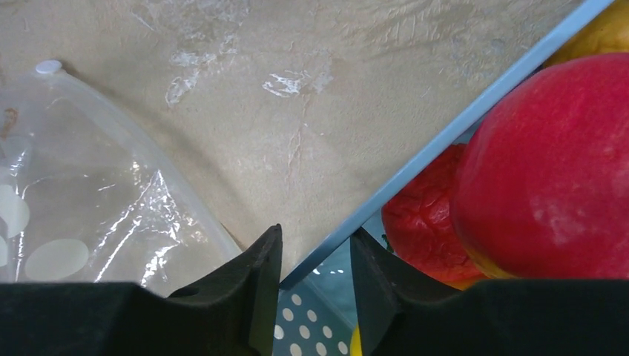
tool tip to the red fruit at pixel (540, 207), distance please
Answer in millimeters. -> 91
